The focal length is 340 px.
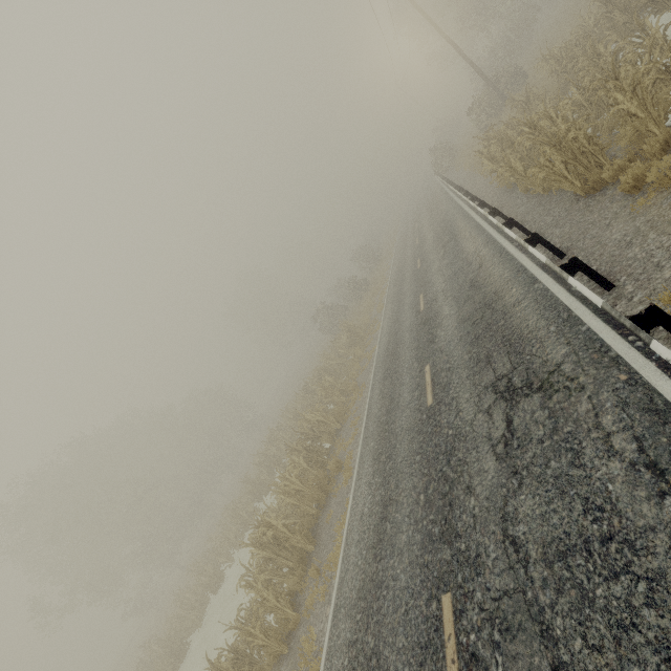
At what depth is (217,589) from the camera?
18.9 metres

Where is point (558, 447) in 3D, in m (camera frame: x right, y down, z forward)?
(2.95, 1.48, 4.44)

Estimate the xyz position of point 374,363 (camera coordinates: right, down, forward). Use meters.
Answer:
(1.82, 1.29, 15.53)

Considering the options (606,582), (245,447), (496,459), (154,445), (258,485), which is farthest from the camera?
(245,447)

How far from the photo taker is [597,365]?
4.70 metres

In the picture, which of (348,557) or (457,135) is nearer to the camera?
(348,557)

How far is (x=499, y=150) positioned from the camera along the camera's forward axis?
12.4 meters

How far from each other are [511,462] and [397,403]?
5154 mm

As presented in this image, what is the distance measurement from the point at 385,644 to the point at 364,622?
85cm

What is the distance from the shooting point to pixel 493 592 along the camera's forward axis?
13.2 feet

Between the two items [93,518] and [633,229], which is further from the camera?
[93,518]

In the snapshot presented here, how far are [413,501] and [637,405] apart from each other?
407 cm

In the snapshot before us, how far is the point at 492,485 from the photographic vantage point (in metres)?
5.00

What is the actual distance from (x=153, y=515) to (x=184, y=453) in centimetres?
1167

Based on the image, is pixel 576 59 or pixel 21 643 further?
pixel 21 643

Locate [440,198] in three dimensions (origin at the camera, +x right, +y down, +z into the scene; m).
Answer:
(8.23, -10.69, 26.20)

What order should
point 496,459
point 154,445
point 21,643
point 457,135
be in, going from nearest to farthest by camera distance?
point 496,459
point 154,445
point 457,135
point 21,643

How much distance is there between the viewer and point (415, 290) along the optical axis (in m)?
16.0

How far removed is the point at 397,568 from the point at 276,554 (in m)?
5.93

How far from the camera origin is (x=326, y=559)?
29.2ft

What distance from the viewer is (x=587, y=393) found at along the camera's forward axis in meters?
4.55

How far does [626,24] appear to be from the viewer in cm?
1155
